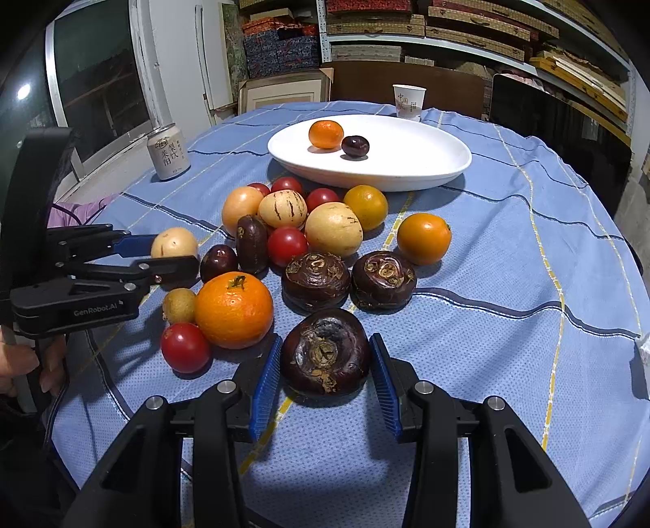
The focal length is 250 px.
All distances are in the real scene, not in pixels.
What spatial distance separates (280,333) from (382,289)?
0.066m

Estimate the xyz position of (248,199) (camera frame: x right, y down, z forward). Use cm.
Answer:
(-6.3, -6.2, 18.7)

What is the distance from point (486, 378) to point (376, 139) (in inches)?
13.81

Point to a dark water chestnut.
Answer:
(325,351)

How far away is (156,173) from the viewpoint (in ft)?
1.213

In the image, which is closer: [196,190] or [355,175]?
[355,175]

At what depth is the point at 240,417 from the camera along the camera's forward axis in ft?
0.211

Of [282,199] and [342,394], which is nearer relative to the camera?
[342,394]

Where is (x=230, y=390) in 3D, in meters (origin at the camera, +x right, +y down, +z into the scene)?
(-0.031, 0.037, 0.072)

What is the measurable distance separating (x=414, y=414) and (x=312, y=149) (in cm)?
33.8

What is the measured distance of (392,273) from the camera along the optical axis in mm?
148

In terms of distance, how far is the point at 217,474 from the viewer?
4.0 cm

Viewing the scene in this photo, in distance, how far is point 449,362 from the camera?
0.406 ft

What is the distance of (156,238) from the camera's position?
16.5 cm

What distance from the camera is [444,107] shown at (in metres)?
0.972

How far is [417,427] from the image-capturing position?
0.061 m

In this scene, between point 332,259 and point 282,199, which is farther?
point 282,199

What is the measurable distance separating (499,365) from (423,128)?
1.164 feet
